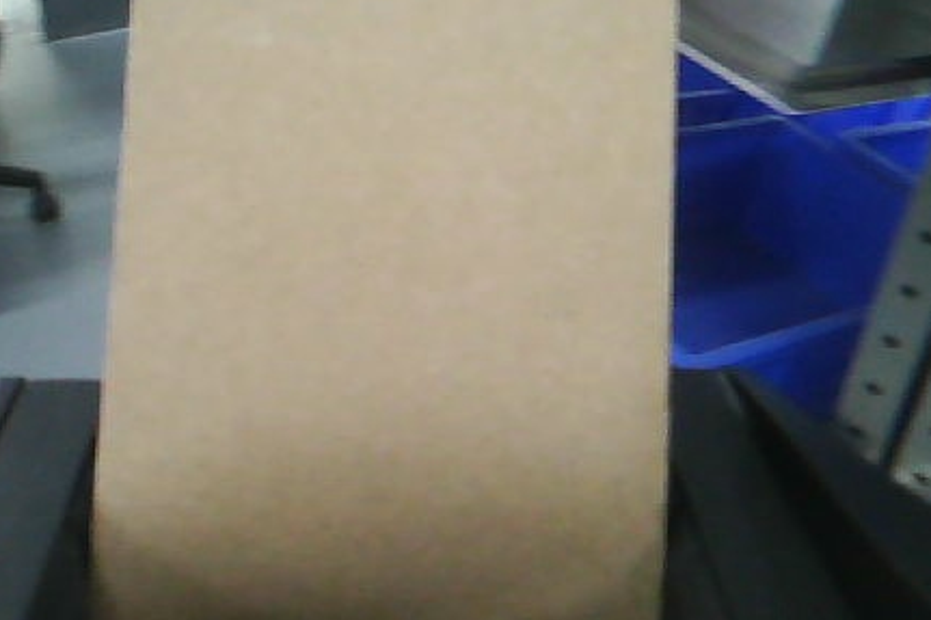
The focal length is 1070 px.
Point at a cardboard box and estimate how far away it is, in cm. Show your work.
Pixel: (394, 104)
Opposite edges: (122, 182), (673, 194)
Span in pixels = sqrt((673 - 122)^2 + (194 - 182)^2) = 551 px
Actual span: about 4.4 cm
Distance = focal length * actual span / span in pixels = 1070 * 4.4 / 551 = 8.5 cm
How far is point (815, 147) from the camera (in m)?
1.324
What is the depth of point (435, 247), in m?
0.086
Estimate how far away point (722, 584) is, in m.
0.078
